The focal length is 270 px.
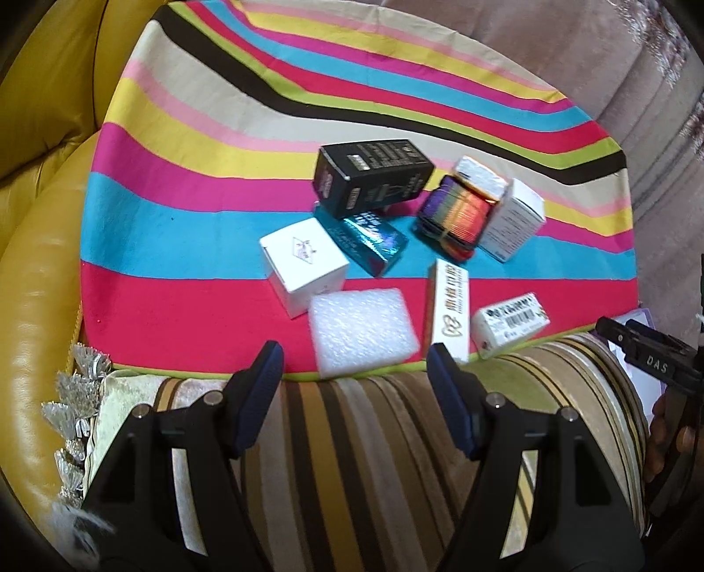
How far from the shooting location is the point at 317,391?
144 mm

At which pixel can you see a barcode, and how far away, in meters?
(510, 323), 0.183 meters

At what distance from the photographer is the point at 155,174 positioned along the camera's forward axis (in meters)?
0.207

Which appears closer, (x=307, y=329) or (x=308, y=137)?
(x=307, y=329)

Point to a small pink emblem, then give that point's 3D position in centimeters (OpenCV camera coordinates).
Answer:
[302, 248], at (-2.9, -2.0, 15.9)

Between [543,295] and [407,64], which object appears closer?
[543,295]

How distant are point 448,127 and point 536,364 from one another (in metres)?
0.415

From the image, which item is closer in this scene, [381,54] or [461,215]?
[461,215]

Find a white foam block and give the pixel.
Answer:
(362, 331)

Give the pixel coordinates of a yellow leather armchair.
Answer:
(39, 219)

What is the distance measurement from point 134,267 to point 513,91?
796 millimetres

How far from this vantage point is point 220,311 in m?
0.177

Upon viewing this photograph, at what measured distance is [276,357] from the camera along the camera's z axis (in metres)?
0.108

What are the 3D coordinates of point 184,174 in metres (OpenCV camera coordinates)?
(-0.170, -0.110, 0.224)

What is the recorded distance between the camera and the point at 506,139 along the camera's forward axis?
437 mm

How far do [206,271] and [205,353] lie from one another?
6.5 centimetres

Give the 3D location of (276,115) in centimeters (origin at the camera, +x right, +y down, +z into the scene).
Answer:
(-10.1, -22.5, 30.6)

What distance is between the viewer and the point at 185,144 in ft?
0.743

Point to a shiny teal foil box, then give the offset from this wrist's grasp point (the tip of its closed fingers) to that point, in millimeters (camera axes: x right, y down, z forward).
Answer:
(367, 237), offset (12, -67, 69)

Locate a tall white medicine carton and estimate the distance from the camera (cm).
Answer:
(512, 219), 22.1 cm

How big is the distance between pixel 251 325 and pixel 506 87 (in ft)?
2.396

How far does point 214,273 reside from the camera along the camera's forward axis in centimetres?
18.9

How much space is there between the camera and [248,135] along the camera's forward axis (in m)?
0.274
